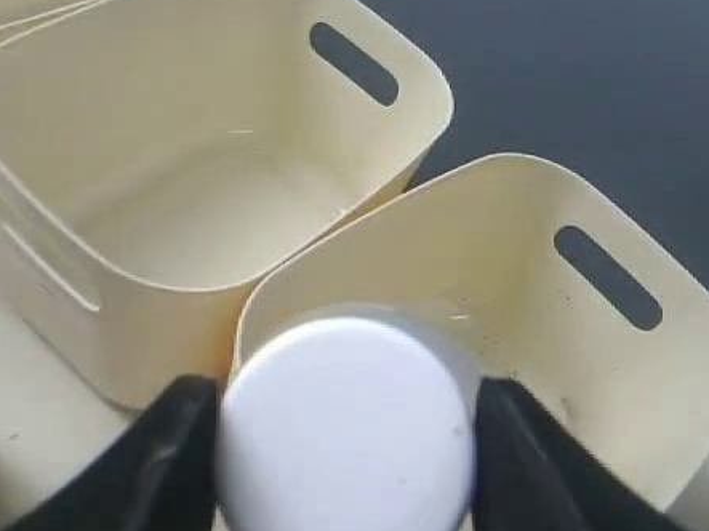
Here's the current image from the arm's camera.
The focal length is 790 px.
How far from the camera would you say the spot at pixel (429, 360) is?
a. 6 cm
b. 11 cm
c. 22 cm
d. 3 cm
b
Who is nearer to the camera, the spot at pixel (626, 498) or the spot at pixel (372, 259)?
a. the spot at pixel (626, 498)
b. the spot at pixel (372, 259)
a
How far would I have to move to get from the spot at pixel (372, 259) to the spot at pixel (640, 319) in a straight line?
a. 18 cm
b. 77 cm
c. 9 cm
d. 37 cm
a
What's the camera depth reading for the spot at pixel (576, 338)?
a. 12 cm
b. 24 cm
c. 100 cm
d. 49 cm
d
